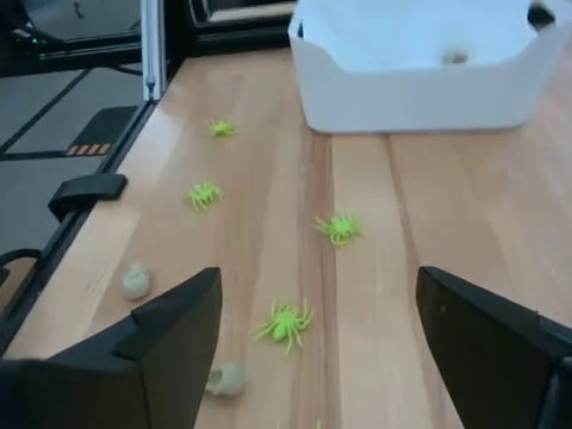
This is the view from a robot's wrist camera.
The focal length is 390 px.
| pixel [417, 78] camera range | 0.279 m |
| extra depth of pixel [358, 60] over pixel [297, 352] | 0.199 m |
| pixel [452, 162] depth estimate | 0.285 m |
| pixel [571, 319] to pixel [417, 78] dist | 0.181 m |
| further back: pixel [79, 91] or pixel [510, 156] | pixel [79, 91] |
